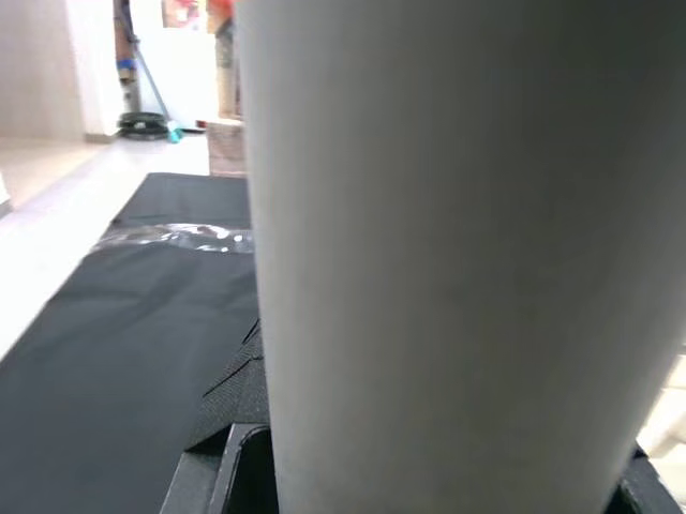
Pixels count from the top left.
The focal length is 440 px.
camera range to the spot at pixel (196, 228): 500 millimetres
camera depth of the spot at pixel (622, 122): 39 millimetres
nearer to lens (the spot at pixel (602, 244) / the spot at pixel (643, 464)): The spot at pixel (602, 244)
